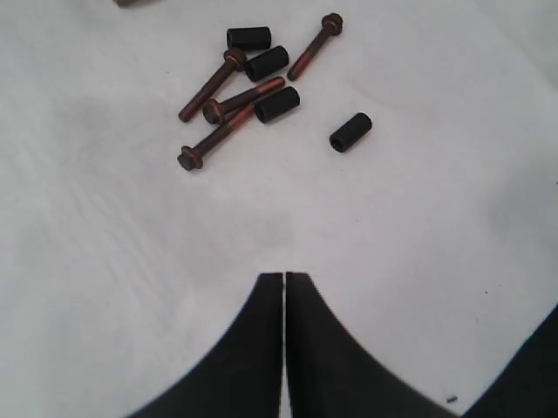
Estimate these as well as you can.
Which has more distance from the camera: the surface at (261, 340) or the surface at (67, 197)?
1. the surface at (261, 340)
2. the surface at (67, 197)
2
Compute the depth of the surface at (361, 23) in camera coordinates.
1. 37.6 centimeters
2. 65.7 centimeters
1
Distance of the surface at (23, 160) from the lens?
1. 57.0 centimeters
2. 19.9 centimeters
3. 28.3 centimeters
4. 40.2 centimeters
3
